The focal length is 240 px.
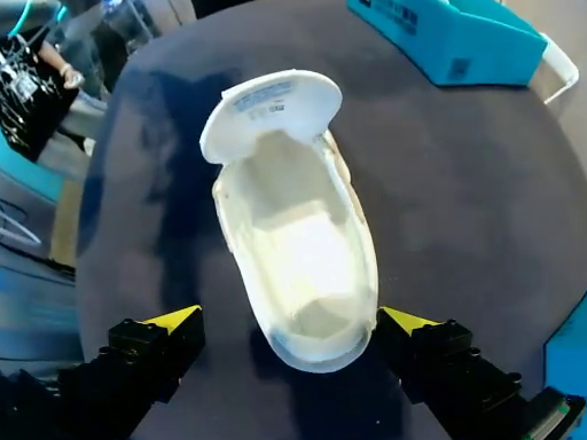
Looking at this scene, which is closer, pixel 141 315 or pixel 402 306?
pixel 402 306

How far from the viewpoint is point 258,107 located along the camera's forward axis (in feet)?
0.360

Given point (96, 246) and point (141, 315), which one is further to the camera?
point (96, 246)

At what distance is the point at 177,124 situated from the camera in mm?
331

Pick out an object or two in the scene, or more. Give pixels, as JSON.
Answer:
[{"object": "shoe", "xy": [297, 227]}, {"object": "tongue", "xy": [272, 109]}]

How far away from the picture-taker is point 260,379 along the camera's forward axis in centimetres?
19.9

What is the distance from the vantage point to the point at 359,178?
25.4cm

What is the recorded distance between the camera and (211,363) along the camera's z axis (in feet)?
0.686

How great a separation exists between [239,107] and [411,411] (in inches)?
11.55

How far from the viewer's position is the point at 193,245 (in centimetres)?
25.5

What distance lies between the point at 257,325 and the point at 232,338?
3.1 cm

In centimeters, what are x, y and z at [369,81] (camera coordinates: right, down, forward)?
(11.3, -20.5, 30.3)

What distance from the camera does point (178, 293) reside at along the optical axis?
0.783ft

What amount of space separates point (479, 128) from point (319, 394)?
392mm

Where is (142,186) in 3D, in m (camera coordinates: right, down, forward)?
(-0.218, -0.050, 0.299)

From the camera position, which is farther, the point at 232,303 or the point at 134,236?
the point at 134,236

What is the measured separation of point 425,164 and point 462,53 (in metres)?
0.199

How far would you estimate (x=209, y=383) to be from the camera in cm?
20.2
